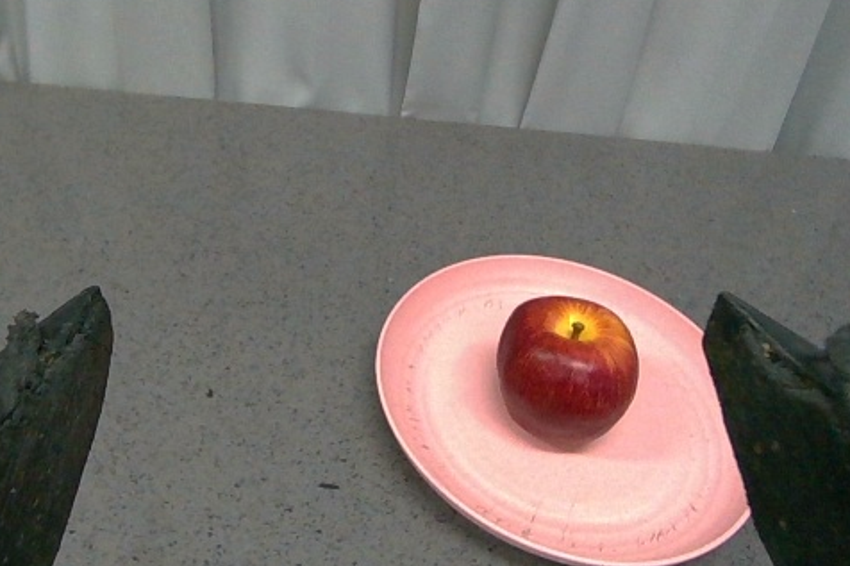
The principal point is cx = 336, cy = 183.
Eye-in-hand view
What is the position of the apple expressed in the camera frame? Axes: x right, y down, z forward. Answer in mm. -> 126, 98, 382
